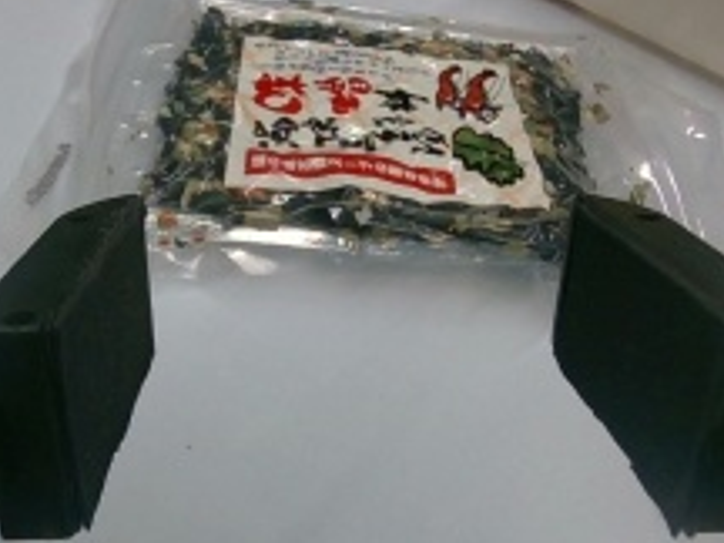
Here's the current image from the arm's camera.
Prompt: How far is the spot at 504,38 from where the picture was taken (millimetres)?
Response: 358

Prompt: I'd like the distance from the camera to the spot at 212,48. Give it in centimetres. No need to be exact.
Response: 31

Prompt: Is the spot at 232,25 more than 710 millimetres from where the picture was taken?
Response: No

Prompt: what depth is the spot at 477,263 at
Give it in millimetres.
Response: 253

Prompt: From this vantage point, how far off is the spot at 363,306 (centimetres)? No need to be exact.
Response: 25

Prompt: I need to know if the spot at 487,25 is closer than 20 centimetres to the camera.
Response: No

